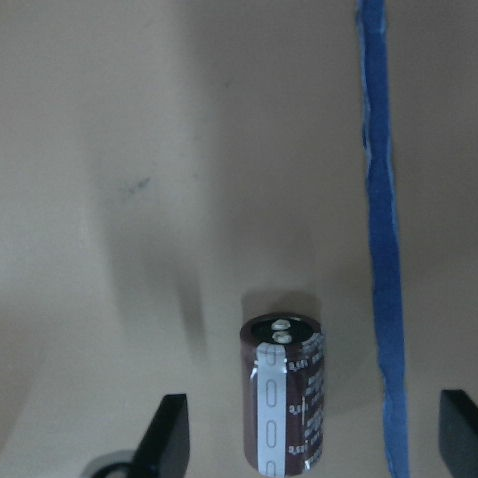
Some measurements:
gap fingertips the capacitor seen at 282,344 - 2.6 centimetres
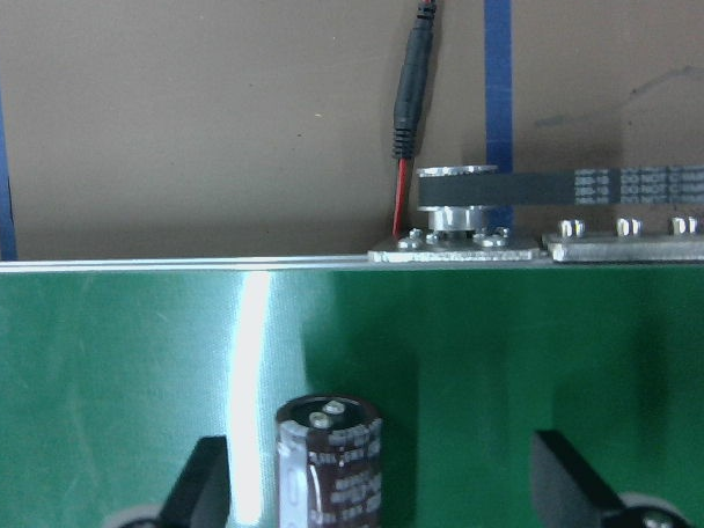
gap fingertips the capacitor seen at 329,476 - 1.9 centimetres
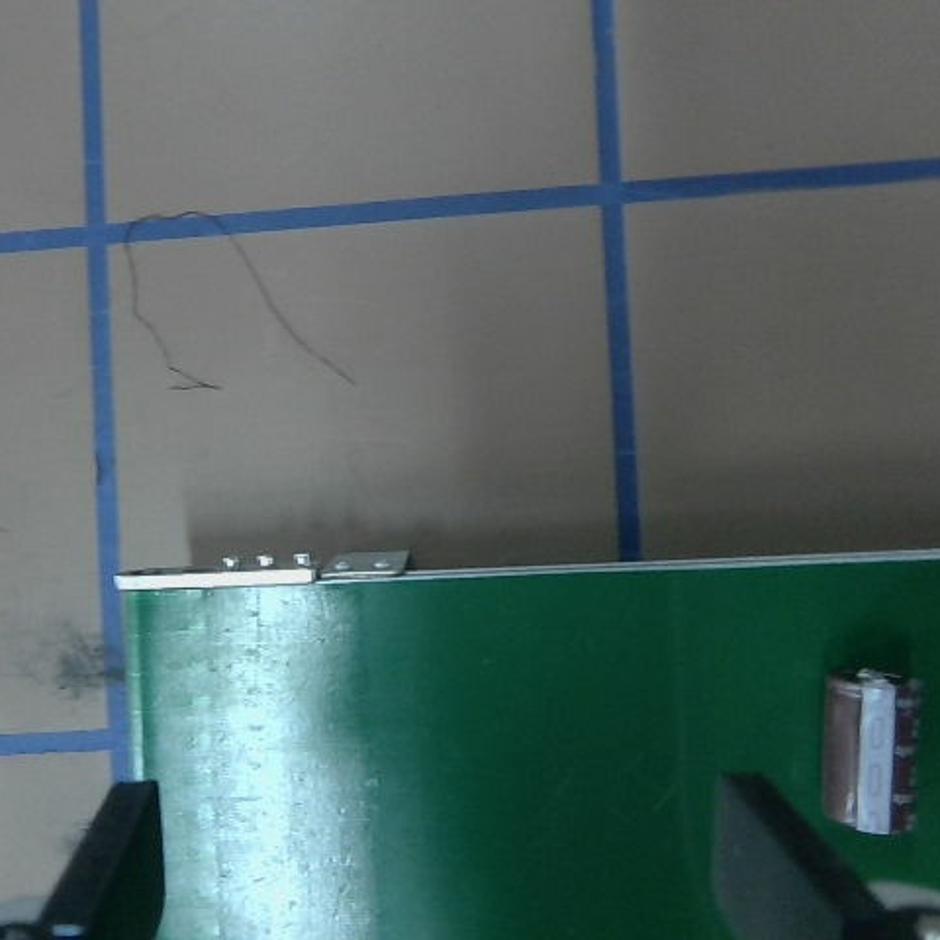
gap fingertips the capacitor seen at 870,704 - 24.3 centimetres
